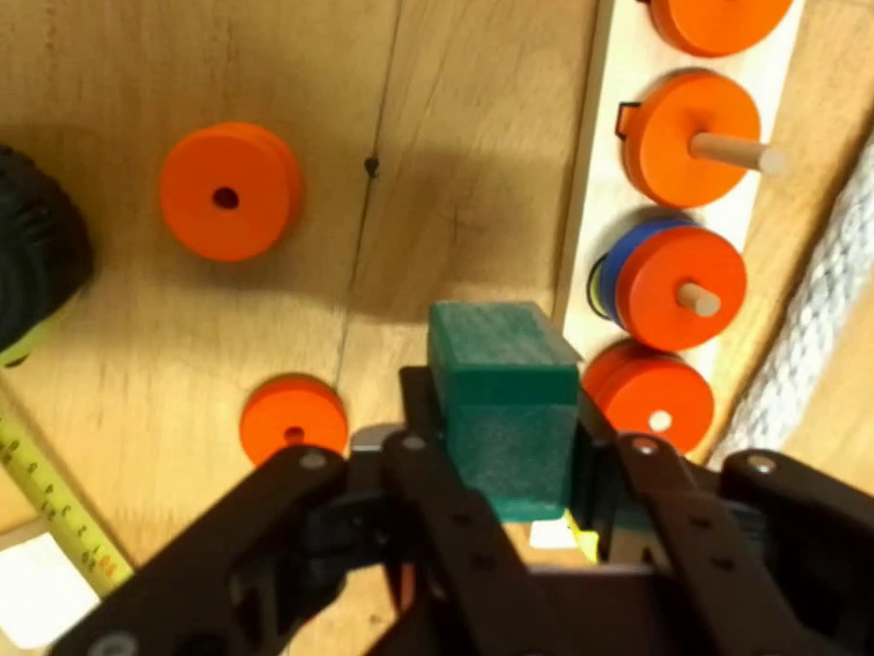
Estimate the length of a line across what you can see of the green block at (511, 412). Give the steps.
True size ≈ 2.8 cm
Opposite edges: (441, 412), (579, 412)
Size in pixels = 579 − 441 = 138 px
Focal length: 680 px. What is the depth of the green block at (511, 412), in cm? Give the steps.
Distance = focal length × true size ÷ size in pixels = 680 × 2.8 ÷ 138 = 13.8 cm
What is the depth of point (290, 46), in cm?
19.4
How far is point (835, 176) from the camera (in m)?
0.22
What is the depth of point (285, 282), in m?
0.22
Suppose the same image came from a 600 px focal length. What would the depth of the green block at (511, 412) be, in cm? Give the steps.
Distance = focal length × true size ÷ size in pixels = 600 × 2.8 ÷ 138 = 12.2 cm
